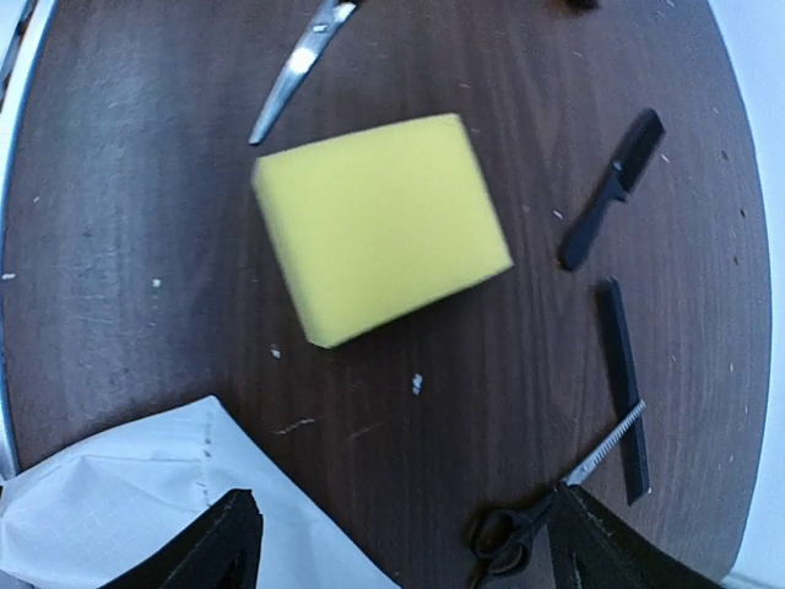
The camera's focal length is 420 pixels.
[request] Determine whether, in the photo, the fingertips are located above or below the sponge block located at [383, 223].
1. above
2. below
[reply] 2
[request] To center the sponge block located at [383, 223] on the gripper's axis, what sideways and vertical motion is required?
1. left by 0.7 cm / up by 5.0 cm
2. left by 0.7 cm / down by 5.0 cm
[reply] 1
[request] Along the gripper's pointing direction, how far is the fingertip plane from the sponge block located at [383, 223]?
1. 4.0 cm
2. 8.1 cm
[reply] 2
